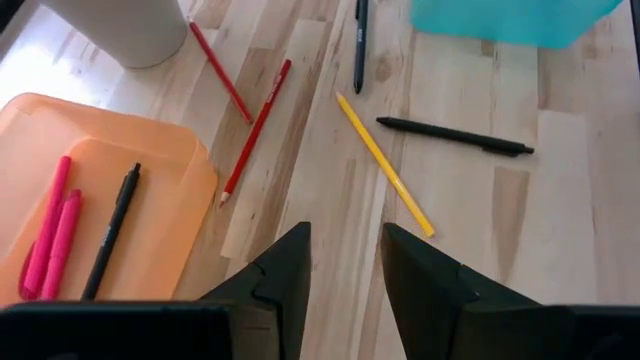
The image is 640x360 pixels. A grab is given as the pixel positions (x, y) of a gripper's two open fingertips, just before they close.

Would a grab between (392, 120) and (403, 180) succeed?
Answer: No

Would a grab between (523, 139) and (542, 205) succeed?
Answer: No

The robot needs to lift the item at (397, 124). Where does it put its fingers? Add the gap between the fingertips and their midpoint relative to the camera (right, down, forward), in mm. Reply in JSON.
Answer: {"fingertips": [[449, 150], [454, 123]], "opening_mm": 30, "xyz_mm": [124, -44, 308]}

